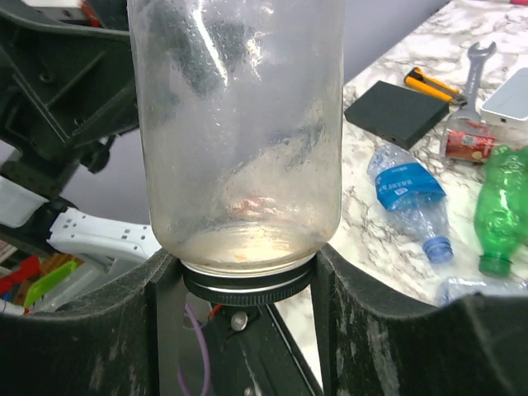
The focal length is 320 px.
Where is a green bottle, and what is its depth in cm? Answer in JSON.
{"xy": [501, 224], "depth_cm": 36.4}
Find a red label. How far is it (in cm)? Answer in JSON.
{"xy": [466, 146], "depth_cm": 44.1}
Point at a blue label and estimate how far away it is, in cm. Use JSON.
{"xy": [406, 179], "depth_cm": 47.3}
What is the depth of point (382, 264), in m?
0.104
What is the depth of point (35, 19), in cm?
16.6
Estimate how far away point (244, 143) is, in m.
0.099
